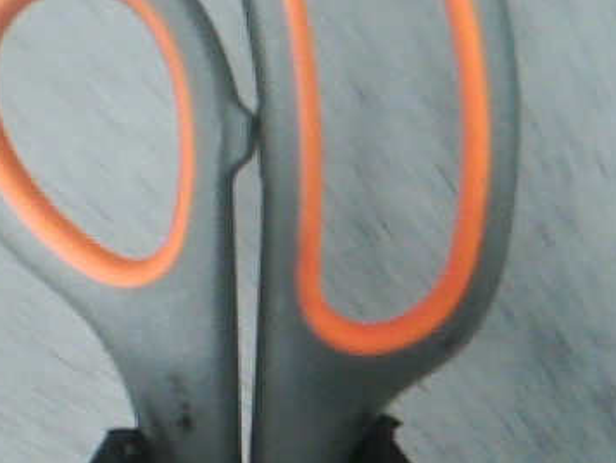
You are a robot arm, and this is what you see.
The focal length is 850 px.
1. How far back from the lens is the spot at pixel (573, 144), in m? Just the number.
0.220
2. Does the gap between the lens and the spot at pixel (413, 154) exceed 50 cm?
No.
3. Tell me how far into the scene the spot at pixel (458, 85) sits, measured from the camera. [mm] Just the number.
233
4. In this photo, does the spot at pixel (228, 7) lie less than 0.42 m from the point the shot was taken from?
Yes.
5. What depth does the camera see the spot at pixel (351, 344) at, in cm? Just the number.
10.6
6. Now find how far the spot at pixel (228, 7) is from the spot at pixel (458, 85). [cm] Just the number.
7.7
